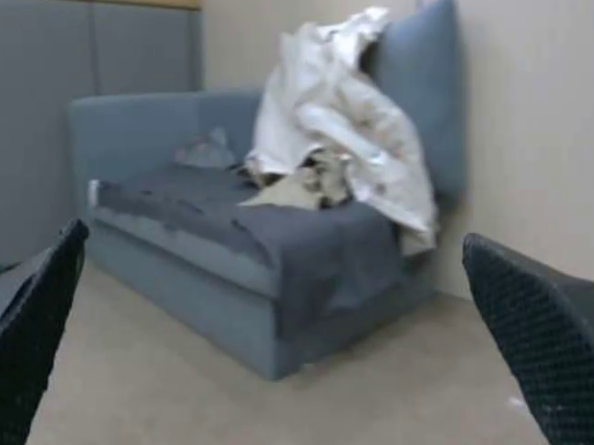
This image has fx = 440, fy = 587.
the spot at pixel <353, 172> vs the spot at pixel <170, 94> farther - the spot at pixel <170, 94>
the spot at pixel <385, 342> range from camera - 1.21 metres
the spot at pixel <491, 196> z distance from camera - 1.34 metres
